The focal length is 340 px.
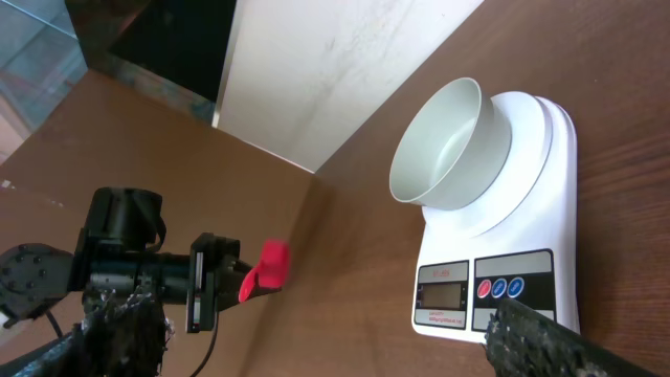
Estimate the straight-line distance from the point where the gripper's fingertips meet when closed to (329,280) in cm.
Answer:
54.0

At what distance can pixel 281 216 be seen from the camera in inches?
43.20

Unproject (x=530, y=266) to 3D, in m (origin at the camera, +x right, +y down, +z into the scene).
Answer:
(0.135, 0.053, 0.230)

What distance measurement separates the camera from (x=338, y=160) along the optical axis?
0.95 meters

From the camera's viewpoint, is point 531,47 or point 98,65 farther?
point 98,65

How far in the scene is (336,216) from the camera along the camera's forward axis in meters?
0.74

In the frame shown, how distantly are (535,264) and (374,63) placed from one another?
58.9 cm

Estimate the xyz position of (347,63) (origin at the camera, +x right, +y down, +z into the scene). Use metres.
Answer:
(0.033, -0.273, 0.744)

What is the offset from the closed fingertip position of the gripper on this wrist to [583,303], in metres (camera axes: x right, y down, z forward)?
(0.156, 0.036, 0.113)

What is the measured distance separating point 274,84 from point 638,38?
29.15 inches

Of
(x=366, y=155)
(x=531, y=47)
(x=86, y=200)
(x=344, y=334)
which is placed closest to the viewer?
(x=531, y=47)

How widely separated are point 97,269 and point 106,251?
20 millimetres

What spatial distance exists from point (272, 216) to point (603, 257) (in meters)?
0.95

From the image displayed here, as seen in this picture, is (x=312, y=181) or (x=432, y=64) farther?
(x=312, y=181)

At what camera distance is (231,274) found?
0.38 m

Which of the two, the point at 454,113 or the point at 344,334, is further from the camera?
the point at 344,334

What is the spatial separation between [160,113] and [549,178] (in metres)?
1.12

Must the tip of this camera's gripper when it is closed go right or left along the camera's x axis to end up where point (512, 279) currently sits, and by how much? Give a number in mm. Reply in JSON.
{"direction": "right", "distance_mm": 128}

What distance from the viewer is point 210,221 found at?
39.89 inches

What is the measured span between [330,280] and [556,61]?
463 mm

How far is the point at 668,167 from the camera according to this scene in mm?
199

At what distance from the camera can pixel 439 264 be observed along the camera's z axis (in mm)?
316

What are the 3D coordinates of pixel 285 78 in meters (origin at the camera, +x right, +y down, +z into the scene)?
(-0.116, -0.273, 0.842)

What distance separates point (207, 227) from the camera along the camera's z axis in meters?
1.00

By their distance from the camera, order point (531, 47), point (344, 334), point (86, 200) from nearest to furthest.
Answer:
point (531, 47) < point (344, 334) < point (86, 200)

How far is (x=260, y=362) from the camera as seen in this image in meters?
0.78

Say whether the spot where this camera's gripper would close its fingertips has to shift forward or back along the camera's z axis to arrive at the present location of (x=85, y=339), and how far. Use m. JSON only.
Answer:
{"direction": "back", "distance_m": 0.029}
